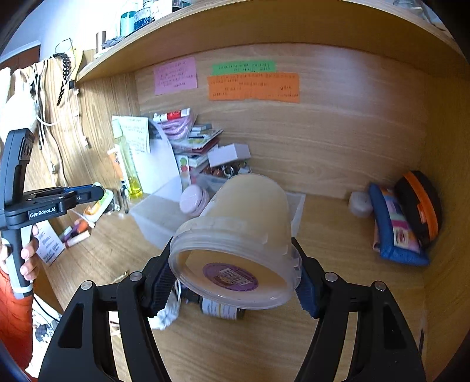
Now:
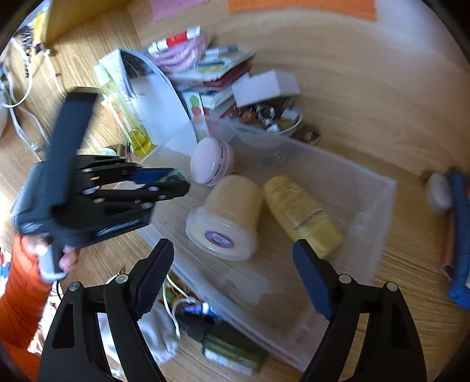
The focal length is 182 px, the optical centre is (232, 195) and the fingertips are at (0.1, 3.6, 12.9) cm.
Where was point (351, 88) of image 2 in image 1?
[283, 149]
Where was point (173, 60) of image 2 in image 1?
[171, 131]
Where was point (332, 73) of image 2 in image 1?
[272, 141]
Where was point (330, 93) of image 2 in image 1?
[270, 154]
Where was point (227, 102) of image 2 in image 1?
[204, 163]
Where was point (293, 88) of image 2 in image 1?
[246, 154]
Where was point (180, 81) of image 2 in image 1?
[176, 147]
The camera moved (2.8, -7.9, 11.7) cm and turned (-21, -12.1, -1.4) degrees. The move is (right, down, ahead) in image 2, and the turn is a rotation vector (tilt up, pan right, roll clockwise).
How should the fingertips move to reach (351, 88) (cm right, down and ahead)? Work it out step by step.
Same point in image 1: (283, 149)
Lens distortion: too large to triangulate
Depth by eye ≈ 17.9 cm
Right of the camera ≈ 16.5 cm
Down from the camera ≈ -14.9 cm
From the fingertips = (right, down, depth) − fingertips = (16.5, -14.9, 17.9) − (0.1, 3.6, 12.9) = (16.4, -18.5, 5.0) cm
Between the fingers? no
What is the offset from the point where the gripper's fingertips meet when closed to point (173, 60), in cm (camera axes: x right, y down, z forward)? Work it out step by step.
Same point in image 1: (171, 131)
Lens distortion: too large to triangulate
Depth by eye ≈ 19.5 cm
Right of the camera ≈ -8.4 cm
Down from the camera ≈ -19.3 cm
From the fingertips = (right, down, depth) − fingertips = (-8.4, -19.3, 19.5) − (0.1, 3.6, 12.9) = (-8.5, -22.9, 6.6) cm
Between the fingers? no
